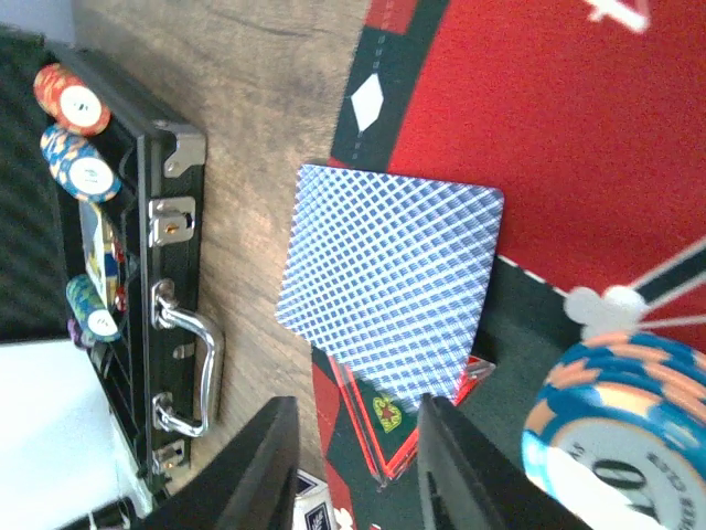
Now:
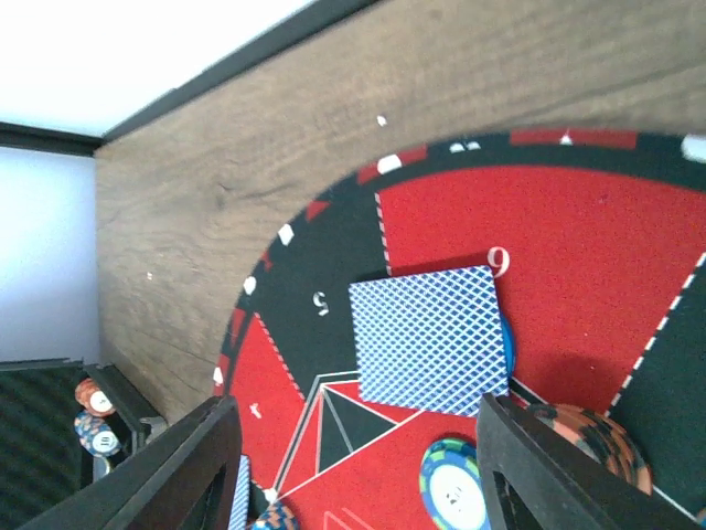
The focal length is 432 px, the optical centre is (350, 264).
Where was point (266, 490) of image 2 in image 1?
[571, 293]
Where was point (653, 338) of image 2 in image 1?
out of view
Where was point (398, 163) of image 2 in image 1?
out of view
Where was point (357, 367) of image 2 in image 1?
out of view
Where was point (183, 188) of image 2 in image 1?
out of view
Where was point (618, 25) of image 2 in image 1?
out of view
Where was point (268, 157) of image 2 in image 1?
out of view
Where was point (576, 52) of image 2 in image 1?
out of view
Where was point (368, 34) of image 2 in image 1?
out of view
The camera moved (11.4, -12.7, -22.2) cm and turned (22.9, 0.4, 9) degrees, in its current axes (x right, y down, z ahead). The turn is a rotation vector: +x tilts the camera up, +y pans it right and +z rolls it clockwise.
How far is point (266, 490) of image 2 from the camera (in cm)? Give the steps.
In image 1: (571, 293)
Lens distortion: small
Without the rotation = (571, 293) rotated by (-22.9, -0.4, -9) degrees = (605, 440)
Shift in x = 605 − 266 = 339 px
Pixels from centre = 605 − 350 = 255 px
Depth = (focal length × move right − pixels from centre × move ahead) / shift = (432 × 11.4 − 255 × (-22.2)) / 339 = (4924.8 − (-5661)) / 339 = 10585.8 / 339 = 31.2 cm
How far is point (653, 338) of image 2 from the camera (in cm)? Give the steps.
In image 1: out of view, so can't triangulate
Estimated depth ≈ 13.8 cm
